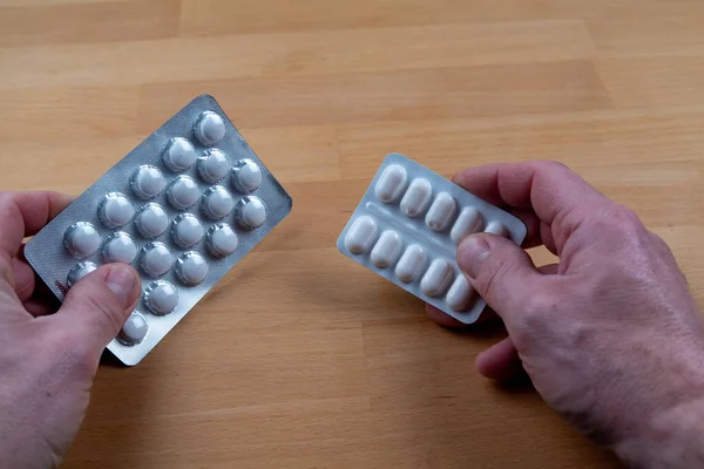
the depth at the surface at (388, 238)?
A: 44.0 centimeters
B: 68.0 centimeters
C: 28.4 centimeters
D: 18.4 centimeters
A
the depth at the small blister pack at (166, 222)?
A: 43.8 centimeters
B: 24.7 centimeters
A
the depth at the surface at (598, 278)?
A: 38.0 centimeters
B: 21.6 centimeters
A
the depth at the surface at (147, 178)?
A: 43.1 centimeters
B: 22.4 centimeters
C: 11.7 centimeters
A
the depth at the surface at (224, 77)?
A: 24.0 centimeters
B: 51.9 centimeters
B
